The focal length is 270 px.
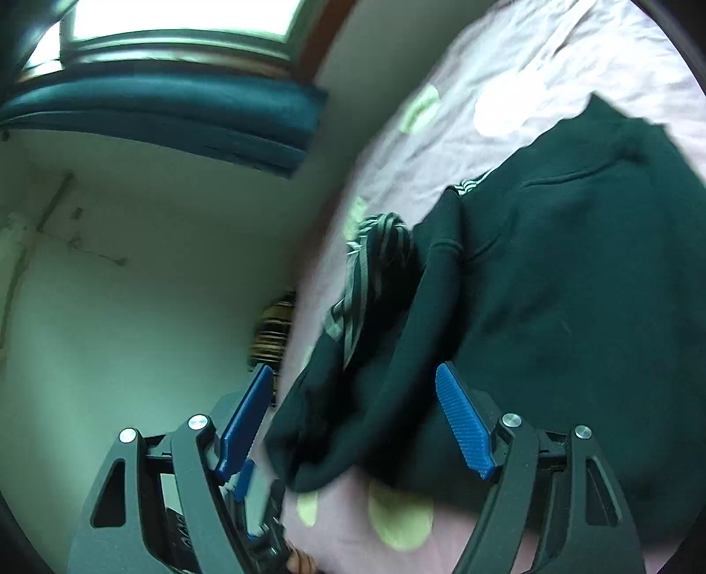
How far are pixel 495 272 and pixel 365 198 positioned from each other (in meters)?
0.341

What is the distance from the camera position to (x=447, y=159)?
0.944 feet

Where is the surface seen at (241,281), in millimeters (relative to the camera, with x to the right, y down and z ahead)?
(-537, -66, 1180)

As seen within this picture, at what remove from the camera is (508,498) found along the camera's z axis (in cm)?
4.1

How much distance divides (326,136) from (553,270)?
2.323 feet

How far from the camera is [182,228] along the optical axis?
1.076 meters

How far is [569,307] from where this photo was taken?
11.3 cm

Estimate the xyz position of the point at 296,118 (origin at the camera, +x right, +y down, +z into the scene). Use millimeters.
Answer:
(-147, -436, 551)

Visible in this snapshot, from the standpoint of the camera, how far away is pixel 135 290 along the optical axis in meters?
0.912

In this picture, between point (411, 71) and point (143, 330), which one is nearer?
point (411, 71)

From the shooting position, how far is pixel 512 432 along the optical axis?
0.062m

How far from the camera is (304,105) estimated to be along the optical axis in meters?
0.543

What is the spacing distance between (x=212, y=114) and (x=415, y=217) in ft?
1.908

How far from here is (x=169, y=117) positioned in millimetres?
466

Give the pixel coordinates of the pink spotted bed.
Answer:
[530, 58]

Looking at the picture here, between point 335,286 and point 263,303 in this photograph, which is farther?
point 263,303

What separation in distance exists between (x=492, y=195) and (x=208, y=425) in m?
0.228

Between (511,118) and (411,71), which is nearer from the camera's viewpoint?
(511,118)
